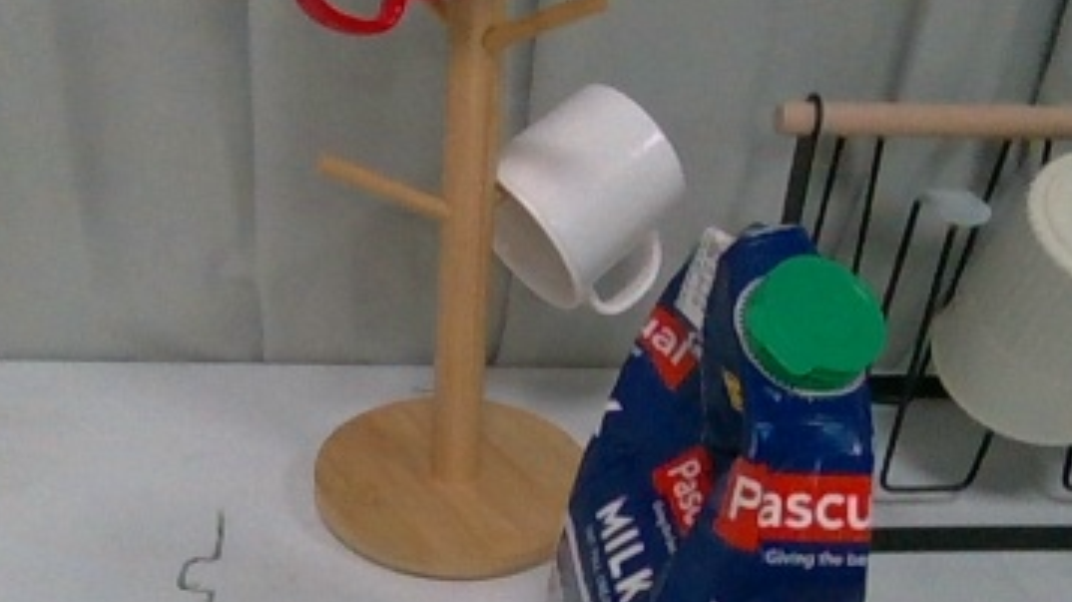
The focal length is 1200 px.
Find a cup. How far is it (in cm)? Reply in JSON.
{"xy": [588, 181], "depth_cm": 47.7}
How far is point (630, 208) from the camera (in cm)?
48.9
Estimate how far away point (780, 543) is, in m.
0.274
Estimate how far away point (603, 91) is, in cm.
49.6
